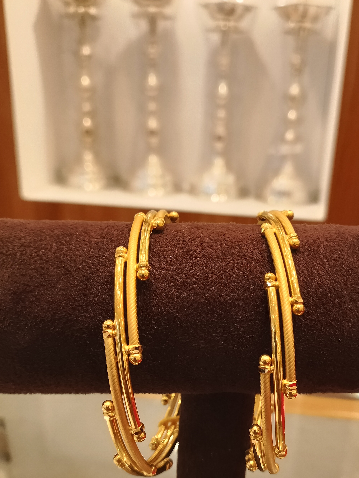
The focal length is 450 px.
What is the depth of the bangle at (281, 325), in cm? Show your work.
Edges: (284, 210), (271, 473)
Real size ≈ 7.0 cm
Size in pixels = √((284 − 271)² + (473 − 210)²) = 263 px
Depth = focal length × real size ÷ size in pixels = 450 × 7.0 ÷ 263 = 12.0 cm
